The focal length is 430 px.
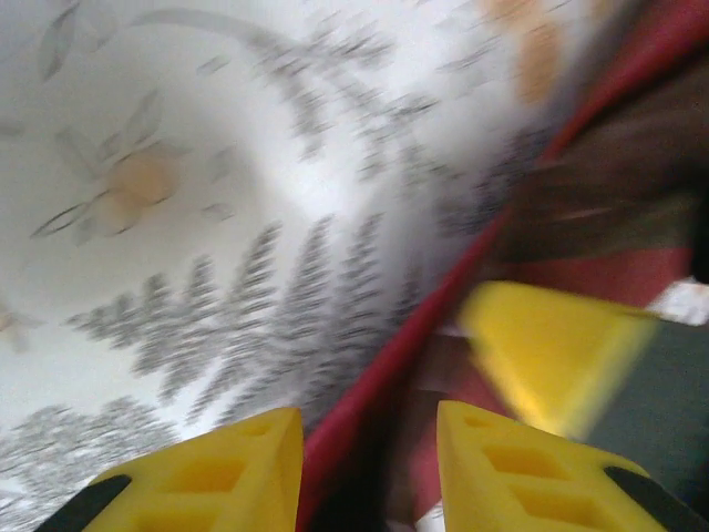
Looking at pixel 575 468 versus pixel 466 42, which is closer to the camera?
pixel 575 468

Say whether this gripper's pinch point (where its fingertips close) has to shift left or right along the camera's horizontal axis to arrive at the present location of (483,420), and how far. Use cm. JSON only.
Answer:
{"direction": "right", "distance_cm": 2.2}

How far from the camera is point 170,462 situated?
0.069 meters

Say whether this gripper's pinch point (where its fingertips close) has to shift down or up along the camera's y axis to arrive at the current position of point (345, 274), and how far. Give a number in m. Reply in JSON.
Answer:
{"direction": "up", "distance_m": 0.032}

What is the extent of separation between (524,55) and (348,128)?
79 millimetres

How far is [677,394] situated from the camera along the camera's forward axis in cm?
10.3

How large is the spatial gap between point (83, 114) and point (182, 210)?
2.8 cm

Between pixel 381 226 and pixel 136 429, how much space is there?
98 mm

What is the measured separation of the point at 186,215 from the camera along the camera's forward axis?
0.105 metres

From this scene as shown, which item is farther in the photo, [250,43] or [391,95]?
[391,95]

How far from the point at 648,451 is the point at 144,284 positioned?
0.130 m

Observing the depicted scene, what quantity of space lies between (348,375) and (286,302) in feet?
0.172

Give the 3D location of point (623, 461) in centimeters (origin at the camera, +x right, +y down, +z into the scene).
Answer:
(4.0, 3.0, 6.5)

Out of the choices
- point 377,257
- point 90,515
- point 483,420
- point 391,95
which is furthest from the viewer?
point 377,257

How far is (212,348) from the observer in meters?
0.128

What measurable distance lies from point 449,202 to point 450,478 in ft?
0.356

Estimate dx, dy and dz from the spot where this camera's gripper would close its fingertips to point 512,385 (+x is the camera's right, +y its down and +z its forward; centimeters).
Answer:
(3.8, -0.4, 1.6)

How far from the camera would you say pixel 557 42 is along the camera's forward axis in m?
0.163

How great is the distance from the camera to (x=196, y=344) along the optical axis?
124 mm

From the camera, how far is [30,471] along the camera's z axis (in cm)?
11.0

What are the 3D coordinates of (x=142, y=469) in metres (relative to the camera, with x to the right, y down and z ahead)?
(-0.034, 0.032, 0.066)

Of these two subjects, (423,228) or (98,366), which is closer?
(98,366)

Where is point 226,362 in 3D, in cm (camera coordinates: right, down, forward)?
(-4.1, 3.0, 13.3)

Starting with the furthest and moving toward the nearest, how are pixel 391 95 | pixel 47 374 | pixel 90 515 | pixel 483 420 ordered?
pixel 391 95 → pixel 47 374 → pixel 483 420 → pixel 90 515

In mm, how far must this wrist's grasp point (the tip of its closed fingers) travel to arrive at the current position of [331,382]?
77

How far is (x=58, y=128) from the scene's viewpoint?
8.3cm

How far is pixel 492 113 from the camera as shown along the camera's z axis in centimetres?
15.8
